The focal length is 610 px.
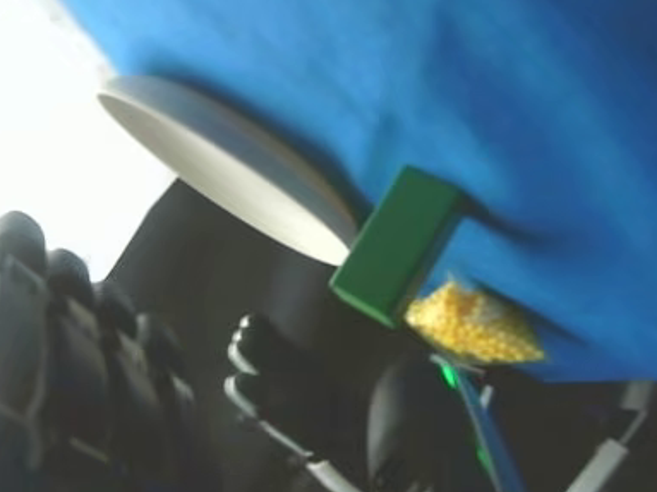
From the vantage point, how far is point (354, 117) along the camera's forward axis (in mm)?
214

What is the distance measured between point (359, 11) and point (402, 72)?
2.3 cm

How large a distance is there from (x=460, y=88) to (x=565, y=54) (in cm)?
3.7

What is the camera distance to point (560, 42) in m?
0.122

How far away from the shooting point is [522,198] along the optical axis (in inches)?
7.73

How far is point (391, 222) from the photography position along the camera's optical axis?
0.218 metres

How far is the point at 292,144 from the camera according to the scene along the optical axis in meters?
0.281

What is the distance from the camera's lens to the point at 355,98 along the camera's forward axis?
0.649 ft

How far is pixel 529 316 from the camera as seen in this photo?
1.080ft

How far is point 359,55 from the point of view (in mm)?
172

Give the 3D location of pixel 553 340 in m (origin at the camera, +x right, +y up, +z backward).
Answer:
(0.128, -0.054, -0.348)

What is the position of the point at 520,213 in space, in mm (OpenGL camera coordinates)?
(65, 11, -208)

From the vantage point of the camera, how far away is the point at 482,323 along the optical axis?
0.325 meters

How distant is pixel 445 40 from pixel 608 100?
39 millimetres

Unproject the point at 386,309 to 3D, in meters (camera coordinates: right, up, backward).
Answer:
(0.019, -0.022, -0.208)

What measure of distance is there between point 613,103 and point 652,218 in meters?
0.046

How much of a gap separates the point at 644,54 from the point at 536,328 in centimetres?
25.2

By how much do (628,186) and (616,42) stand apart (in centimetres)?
5.2
